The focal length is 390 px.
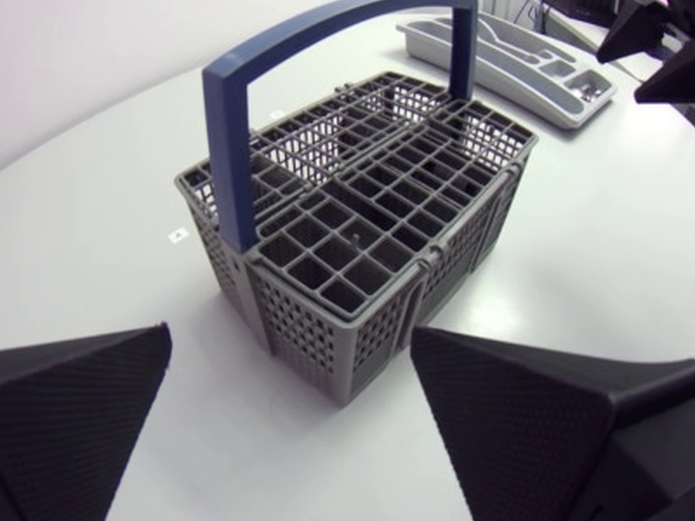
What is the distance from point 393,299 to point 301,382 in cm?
11.5

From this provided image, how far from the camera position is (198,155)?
43.6 cm

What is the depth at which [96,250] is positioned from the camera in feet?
1.103

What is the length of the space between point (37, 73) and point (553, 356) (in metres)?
0.686

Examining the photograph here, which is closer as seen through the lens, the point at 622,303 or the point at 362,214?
the point at 362,214

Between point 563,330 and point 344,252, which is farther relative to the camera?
point 563,330

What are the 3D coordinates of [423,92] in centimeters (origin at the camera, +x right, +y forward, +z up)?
(6.5, 29.7, 13.5)

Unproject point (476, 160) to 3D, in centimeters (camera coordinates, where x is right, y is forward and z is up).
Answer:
(8.4, 23.8, 6.2)

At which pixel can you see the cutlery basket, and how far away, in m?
[358, 217], 0.199 m

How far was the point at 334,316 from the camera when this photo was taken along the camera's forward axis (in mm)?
165

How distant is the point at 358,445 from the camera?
0.784 ft

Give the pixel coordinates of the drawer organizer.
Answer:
[499,42]

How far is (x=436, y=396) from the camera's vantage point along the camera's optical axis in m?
0.100

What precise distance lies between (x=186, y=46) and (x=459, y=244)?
24.62 inches

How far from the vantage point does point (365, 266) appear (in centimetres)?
18.3

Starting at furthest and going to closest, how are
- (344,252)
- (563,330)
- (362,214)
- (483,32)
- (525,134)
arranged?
(483,32)
(563,330)
(525,134)
(362,214)
(344,252)

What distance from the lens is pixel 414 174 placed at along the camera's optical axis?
233 millimetres

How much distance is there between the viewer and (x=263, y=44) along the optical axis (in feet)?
0.427

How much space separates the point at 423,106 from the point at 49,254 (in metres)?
0.393
